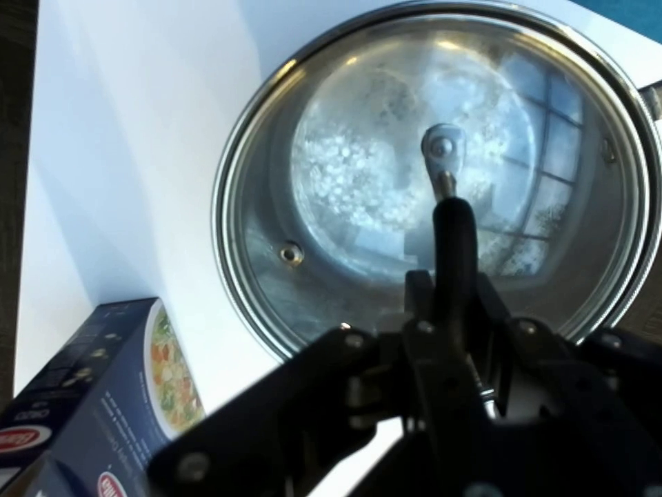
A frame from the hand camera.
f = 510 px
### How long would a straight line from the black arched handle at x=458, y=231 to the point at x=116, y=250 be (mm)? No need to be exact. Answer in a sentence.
In the real scene, the black arched handle at x=458, y=231 and the point at x=116, y=250 are separated by 235 mm, point to point.

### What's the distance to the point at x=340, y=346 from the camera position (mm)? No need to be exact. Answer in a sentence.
The z-distance from the camera to the point at x=340, y=346 is 117 mm.

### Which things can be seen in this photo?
A metal pot with a glass lid, a dark blue food box, a white surface and a black gripper.

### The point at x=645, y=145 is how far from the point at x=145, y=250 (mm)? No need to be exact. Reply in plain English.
Straight-line distance, the point at x=145, y=250 to the point at x=645, y=145: 271 mm.

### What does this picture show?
A black gripper reaches over the handle of a clear glass lid on a shiny metal pot, with a dark blue food box nearby.

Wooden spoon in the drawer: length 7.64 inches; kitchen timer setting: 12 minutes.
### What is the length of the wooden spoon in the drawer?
7.64 inches

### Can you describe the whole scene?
Seen from above, a metal pot covered by a glass lid sits on a white surface, and a window is reflected in the lid. A black gripper reaches in from the bottom of the view towards the lid's black handle. A dark blue box with a picture of food on it is at the lower left.

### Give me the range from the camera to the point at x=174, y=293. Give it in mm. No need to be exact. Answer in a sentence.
From the look of it, the point at x=174, y=293 is 330 mm from the camera.

